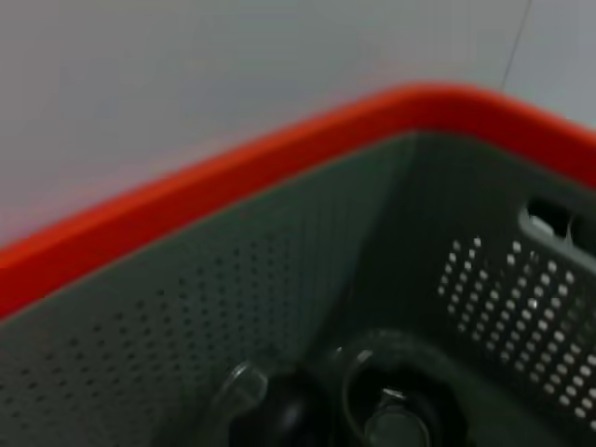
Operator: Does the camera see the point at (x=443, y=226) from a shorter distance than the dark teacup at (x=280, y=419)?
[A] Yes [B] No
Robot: B
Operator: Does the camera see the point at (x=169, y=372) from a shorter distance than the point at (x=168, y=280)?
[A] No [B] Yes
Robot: A
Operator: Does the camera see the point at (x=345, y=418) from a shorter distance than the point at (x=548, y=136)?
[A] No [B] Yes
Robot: A
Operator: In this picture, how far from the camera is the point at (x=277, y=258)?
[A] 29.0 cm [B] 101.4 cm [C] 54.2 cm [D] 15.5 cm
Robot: A
